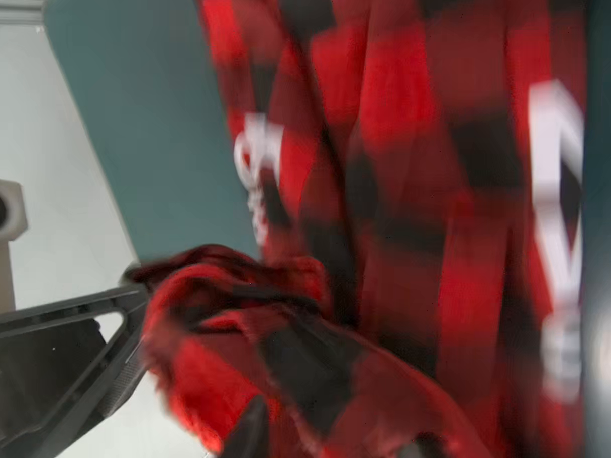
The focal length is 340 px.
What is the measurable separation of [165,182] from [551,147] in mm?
405

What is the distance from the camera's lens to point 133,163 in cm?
48.3

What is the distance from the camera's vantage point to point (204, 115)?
1.038 feet

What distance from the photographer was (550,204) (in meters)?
0.138

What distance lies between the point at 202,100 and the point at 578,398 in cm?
33.1

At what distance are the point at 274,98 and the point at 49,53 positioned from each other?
57.3cm

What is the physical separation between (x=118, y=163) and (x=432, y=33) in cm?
52.1

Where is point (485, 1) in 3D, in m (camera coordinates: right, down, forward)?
(0.069, -0.082, 0.125)

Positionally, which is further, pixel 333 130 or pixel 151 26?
pixel 151 26

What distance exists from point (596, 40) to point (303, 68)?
0.456ft

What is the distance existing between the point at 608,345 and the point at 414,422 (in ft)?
0.403

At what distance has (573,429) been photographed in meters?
0.170

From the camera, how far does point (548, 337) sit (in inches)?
6.20

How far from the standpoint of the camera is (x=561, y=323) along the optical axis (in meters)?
0.154

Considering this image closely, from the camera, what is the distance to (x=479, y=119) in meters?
0.145

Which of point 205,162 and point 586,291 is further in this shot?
point 205,162

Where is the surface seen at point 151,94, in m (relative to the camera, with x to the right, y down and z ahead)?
(-0.169, -0.139, 0.377)

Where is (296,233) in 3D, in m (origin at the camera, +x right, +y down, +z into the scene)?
(-0.005, 0.003, 0.231)

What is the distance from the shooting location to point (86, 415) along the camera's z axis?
17.0 centimetres

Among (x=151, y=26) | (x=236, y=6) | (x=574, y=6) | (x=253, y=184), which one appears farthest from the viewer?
(x=151, y=26)

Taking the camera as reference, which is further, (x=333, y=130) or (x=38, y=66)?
(x=38, y=66)

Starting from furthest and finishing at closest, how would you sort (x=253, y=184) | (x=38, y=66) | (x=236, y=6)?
(x=38, y=66), (x=253, y=184), (x=236, y=6)

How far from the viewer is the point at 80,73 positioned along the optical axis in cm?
51.4
